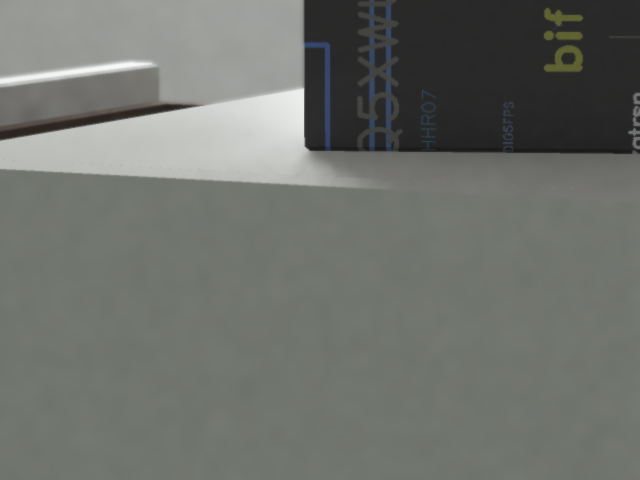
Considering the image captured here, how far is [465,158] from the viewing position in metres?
0.34

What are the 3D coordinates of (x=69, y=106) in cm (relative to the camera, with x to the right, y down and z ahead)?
(-7.8, -4.2, 69.0)

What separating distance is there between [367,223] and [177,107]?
43.3 centimetres

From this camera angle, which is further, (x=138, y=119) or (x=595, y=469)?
(x=138, y=119)

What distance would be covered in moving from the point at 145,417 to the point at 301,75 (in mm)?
2883

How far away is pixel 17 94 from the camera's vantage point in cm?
66.3

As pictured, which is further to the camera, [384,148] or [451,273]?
[384,148]

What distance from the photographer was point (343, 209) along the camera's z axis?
0.990ft

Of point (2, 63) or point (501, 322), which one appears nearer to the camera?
point (501, 322)

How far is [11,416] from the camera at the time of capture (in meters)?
0.33

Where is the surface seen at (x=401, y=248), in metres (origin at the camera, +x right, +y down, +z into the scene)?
(0.011, 0.001, 0.299)

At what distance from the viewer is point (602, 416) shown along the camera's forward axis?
290mm

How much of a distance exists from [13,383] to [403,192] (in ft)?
0.23

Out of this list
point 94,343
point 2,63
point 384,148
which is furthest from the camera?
point 2,63

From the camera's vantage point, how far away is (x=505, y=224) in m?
0.29

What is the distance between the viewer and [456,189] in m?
0.30

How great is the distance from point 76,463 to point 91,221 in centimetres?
3.6

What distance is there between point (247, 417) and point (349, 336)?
2.0 centimetres

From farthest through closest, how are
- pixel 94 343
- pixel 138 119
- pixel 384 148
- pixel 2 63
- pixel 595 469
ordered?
pixel 2 63, pixel 138 119, pixel 384 148, pixel 94 343, pixel 595 469

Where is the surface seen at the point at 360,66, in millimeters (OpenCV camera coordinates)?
(6, -27, 347)

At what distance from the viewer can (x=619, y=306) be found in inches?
11.29

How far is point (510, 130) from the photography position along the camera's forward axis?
1.135 feet

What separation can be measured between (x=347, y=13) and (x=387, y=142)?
0.070 feet
